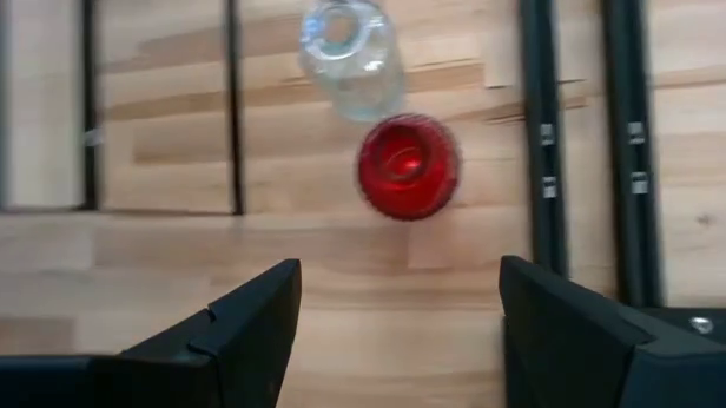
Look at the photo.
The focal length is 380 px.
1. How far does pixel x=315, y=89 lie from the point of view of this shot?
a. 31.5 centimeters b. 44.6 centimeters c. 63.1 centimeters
a. 31.5 centimeters
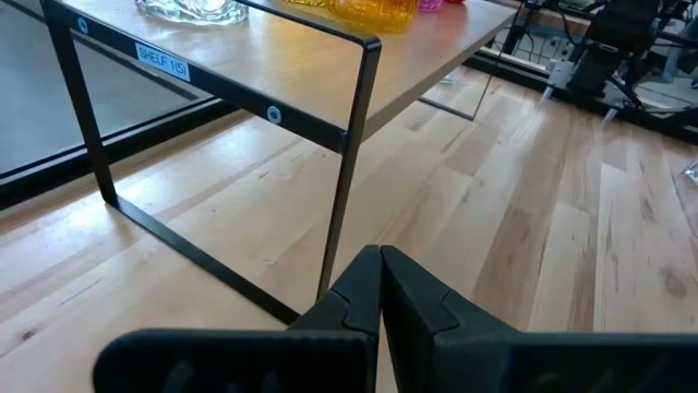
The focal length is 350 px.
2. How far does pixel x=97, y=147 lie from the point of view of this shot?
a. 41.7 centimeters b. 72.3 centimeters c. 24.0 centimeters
c. 24.0 centimeters
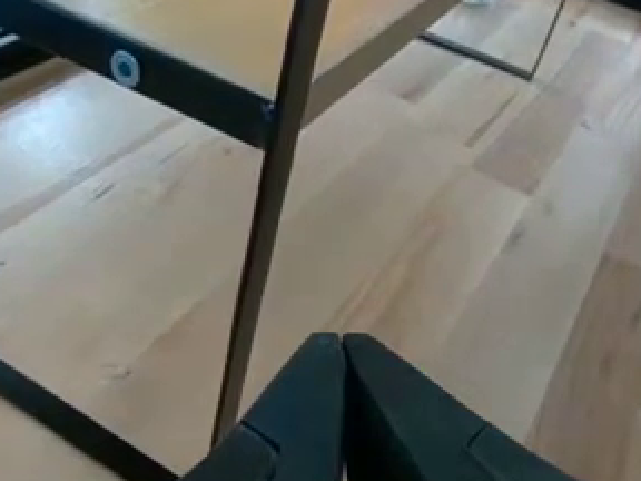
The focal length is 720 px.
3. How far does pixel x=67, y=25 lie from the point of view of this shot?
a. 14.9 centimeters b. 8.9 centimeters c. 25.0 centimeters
a. 14.9 centimeters
